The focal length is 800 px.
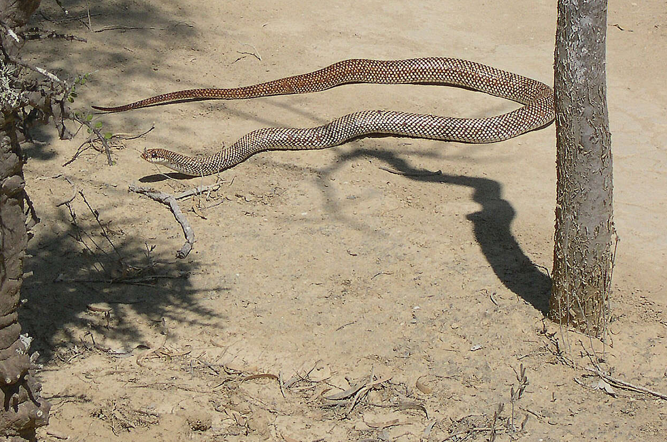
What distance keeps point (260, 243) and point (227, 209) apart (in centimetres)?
58

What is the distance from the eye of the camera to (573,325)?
4.87 metres

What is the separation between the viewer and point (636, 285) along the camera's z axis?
212 inches

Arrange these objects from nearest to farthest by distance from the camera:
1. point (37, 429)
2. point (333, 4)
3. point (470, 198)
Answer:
point (37, 429) < point (470, 198) < point (333, 4)

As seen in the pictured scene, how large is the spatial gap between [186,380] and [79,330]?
0.79m

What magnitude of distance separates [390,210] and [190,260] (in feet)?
5.35

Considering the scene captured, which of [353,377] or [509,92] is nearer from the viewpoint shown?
[353,377]

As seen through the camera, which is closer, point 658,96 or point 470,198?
point 470,198

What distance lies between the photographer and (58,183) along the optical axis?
6.08 m

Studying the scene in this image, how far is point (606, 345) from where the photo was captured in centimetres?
479

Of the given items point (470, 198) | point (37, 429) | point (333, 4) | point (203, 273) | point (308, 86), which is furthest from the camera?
point (333, 4)

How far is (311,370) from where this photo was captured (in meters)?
4.57

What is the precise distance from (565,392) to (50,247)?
3417 millimetres

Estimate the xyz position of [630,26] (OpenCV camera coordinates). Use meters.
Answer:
(3.64, -2.39, 9.87)

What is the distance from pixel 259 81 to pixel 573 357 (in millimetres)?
4733

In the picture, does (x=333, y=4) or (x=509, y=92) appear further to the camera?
(x=333, y=4)

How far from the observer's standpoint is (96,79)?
7689 mm

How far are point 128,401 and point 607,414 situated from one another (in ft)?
8.31

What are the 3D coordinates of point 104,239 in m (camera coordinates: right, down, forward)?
(-1.59, 0.13, 5.55)

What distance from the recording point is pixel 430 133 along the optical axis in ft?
24.4

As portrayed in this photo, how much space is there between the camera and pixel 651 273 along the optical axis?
5551mm

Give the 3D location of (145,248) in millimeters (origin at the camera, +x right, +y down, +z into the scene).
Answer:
(-1300, 189, 5515)

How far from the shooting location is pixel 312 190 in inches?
255
